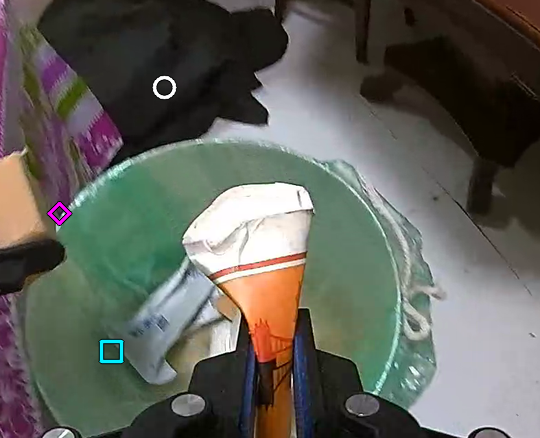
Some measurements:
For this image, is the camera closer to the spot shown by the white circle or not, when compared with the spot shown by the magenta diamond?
Nope.
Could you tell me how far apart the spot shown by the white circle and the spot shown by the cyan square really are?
107 cm.
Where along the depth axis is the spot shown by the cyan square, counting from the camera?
32 cm.
